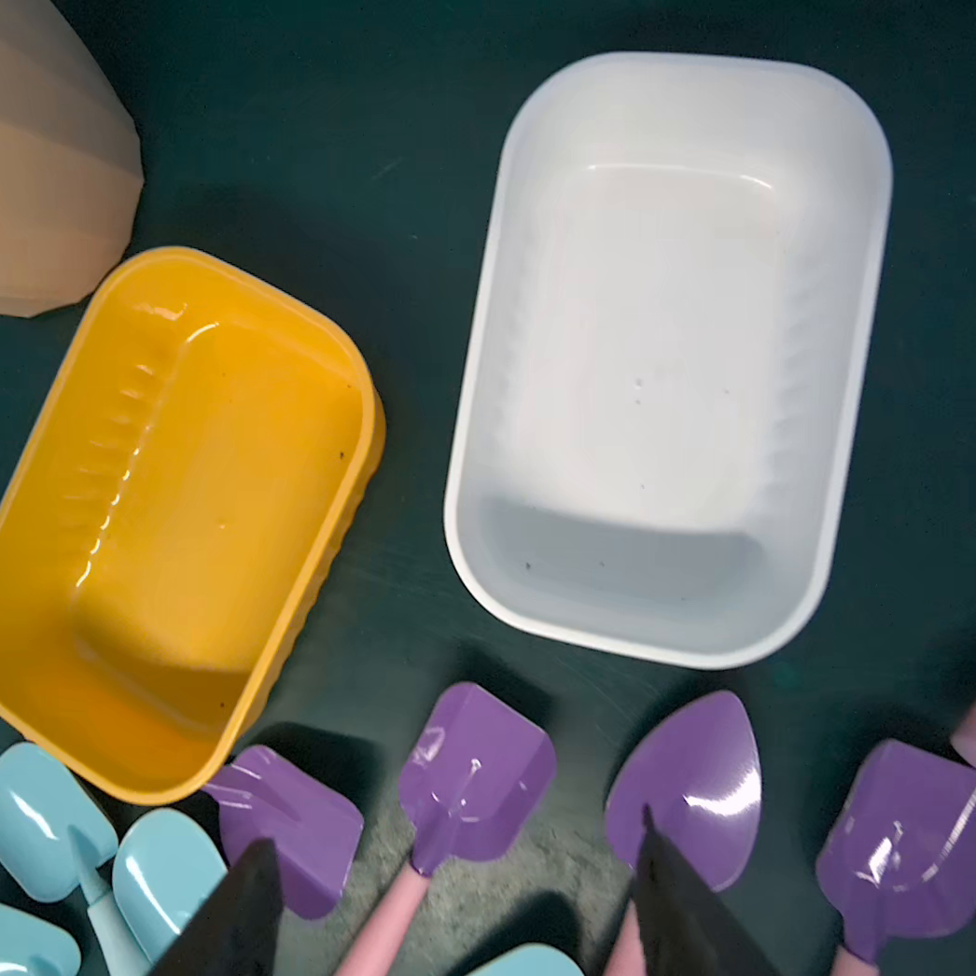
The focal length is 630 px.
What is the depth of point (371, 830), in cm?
35.5
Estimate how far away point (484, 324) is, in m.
0.28
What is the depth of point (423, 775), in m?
0.34
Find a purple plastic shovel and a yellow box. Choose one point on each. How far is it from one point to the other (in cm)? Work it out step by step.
Purple plastic shovel: at (480, 772), depth ≈ 33.6 cm
Yellow box: at (206, 440), depth ≈ 37.1 cm
Offset in the image plane ≈ 23.3 cm
Depth offset = 37.1 - 33.6 = 3.5 cm
Distance = √(offset in the image plane² + depth offset²) = √(23.3² + 3.5²) = 23.6 cm
